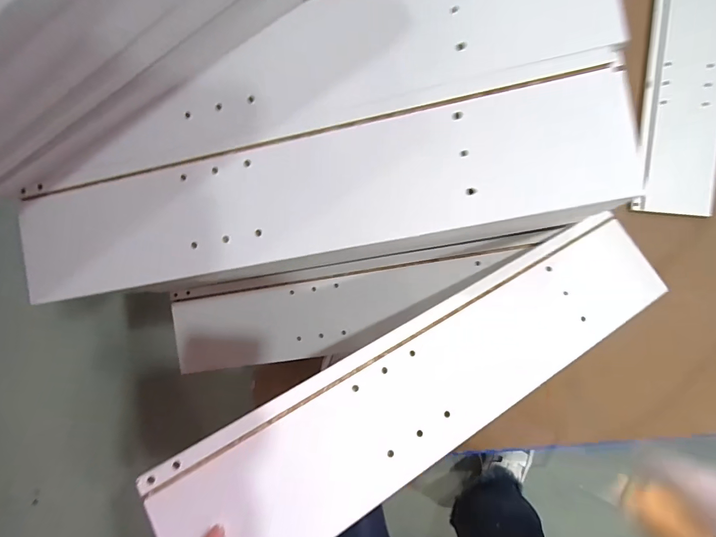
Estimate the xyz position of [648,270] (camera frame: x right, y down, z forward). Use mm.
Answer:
(345, 2, 449)

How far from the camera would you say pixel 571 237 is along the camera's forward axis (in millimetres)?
446

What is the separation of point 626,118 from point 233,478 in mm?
432

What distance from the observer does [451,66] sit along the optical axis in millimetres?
322

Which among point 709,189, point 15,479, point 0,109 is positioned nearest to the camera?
point 0,109

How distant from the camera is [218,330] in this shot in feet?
1.868

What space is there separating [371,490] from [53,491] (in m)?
1.206

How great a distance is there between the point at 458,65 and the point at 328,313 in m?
0.339

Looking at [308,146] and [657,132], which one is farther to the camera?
[657,132]

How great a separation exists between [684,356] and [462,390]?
0.538 metres

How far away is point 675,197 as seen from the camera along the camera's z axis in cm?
61.9

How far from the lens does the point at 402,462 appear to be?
0.353 meters

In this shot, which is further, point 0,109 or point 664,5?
point 664,5

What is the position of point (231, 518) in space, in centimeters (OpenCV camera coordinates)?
(-9.9, 19.7, 32.2)

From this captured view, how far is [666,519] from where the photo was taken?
235 mm

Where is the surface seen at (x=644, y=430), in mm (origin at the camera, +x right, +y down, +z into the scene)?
(511, 288, 685)

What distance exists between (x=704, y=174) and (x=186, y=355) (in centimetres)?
85.8

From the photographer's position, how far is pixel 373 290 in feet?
1.718

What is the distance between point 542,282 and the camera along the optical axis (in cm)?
42.9

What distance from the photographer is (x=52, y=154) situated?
367 mm

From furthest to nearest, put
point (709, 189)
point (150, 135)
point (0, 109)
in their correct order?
point (709, 189) > point (150, 135) > point (0, 109)

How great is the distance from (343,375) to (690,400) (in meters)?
0.663
